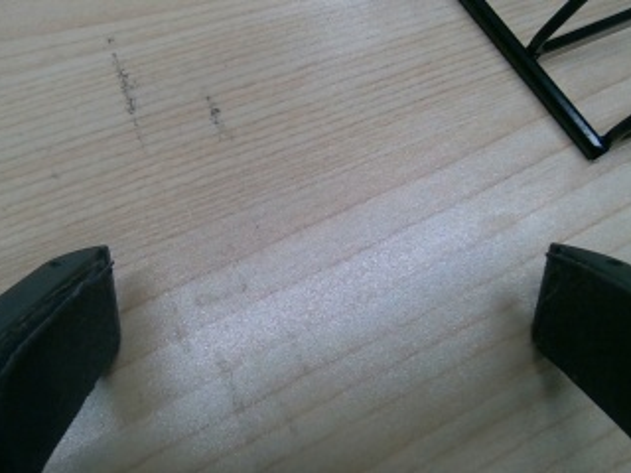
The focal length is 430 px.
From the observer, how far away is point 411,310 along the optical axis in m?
0.101

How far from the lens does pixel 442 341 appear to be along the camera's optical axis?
9.9 cm

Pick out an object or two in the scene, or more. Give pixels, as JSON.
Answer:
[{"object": "wire rack", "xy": [586, 138]}]

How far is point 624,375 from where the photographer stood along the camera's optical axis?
0.234 ft

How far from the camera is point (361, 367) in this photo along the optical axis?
9.5 cm

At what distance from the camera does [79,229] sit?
0.101 metres

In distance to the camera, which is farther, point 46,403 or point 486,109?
point 486,109

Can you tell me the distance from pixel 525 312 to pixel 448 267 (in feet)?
0.065

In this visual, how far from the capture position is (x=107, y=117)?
11.3 centimetres

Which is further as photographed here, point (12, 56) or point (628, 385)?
point (12, 56)

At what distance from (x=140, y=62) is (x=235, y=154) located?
0.139ft

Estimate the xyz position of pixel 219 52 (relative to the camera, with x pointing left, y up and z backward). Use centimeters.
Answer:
(2.8, 5.4, -12.3)

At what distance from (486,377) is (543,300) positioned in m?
0.022

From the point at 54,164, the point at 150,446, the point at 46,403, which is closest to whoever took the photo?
the point at 46,403

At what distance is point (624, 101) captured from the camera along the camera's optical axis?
125mm

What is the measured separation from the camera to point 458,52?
0.421 feet

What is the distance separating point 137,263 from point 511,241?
0.300 feet

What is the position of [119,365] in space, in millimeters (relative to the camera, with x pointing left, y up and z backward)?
(44, -29, -92)
